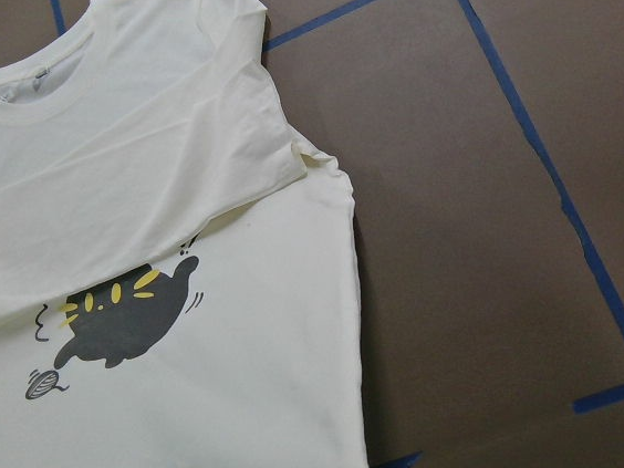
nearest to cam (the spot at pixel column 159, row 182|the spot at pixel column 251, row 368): the spot at pixel column 251, row 368
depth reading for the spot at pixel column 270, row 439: 36.7 cm
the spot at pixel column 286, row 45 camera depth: 49.9 cm
